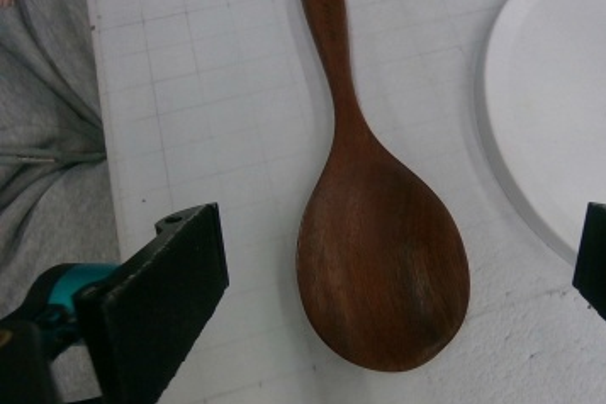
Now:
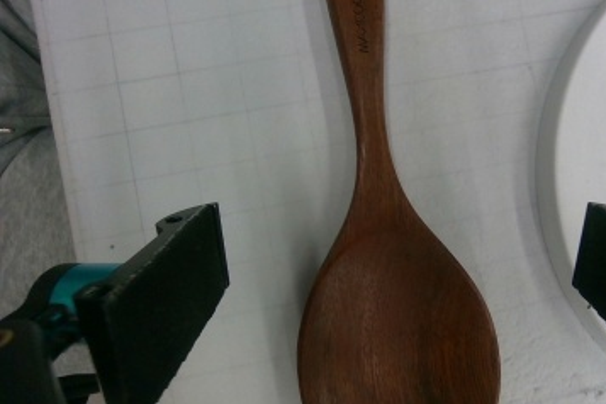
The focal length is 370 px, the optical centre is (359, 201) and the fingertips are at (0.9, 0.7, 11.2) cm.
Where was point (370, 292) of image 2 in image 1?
[354, 214]
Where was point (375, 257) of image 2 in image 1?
[355, 182]
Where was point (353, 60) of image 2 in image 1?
[326, 47]
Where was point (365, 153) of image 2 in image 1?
[340, 109]
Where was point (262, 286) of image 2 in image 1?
[266, 223]
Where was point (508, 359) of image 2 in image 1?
[479, 268]
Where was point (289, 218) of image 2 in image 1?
[285, 167]
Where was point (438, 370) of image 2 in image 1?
[418, 274]
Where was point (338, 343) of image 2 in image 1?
[331, 256]
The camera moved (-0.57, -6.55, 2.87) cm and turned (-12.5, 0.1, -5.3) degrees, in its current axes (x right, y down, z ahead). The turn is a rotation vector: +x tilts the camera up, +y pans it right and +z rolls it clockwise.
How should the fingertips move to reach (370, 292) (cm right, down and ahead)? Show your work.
Same point in image 1: (354, 214)
Lens distortion: small
With the camera's turn undone = (354, 214) rotated by (12.5, -0.1, 5.3) degrees = (356, 132)
Shift in y = 132 - 292 = -160 px
Pixels from centre = 132 - 201 = -69 px
Depth = (focal length · move down - pixels from centre · move ahead) / shift = (370 · (-6.55) - (-69) · 2.87) / (-160) = (-2423.5 - (-198.03)) / (-160) = -2225.47 / (-160) = 13.9 cm
Right of the camera = (x - centre x) · depth / focal length = (370 - 359) · 13.9 / 370 = 0.4 cm
Down from the camera = (y - centre y) · depth / focal length = (292 - 201) · 13.9 / 370 = 3.4 cm
From the fingertips = (right, down, depth) - fingertips = (0.4, 3.4, 13.9) - (0.9, 0.7, 11.2) = (-0.5, 2.7, 2.7) cm
Would closing now pinch that exact spot? no
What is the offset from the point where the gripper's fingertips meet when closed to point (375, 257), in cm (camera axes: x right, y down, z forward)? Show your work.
Same point in image 1: (355, 182)
Lens distortion: small
With the camera's turn undone = (355, 182) rotated by (12.5, -0.1, 5.3) degrees = (360, 99)
Shift in y = 99 - 257 = -158 px
Pixels from centre = 99 - 201 = -102 px
Depth = (focal length · move down - pixels from centre · move ahead) / shift = (370 · (-6.55) - (-102) · 2.87) / (-158) = (-2423.5 - (-292.74)) / (-158) = -2130.76 / (-158) = 13.5 cm
Right of the camera = (x - centre x) · depth / focal length = (375 - 359) · 13.5 / 370 = 0.6 cm
Down from the camera = (y - centre y) · depth / focal length = (257 - 201) · 13.5 / 370 = 2.0 cm
From the fingertips = (right, down, depth) - fingertips = (0.6, 2.0, 13.5) - (0.9, 0.7, 11.2) = (-0.3, 1.3, 2.3) cm
Would closing now pinch that exact spot? no
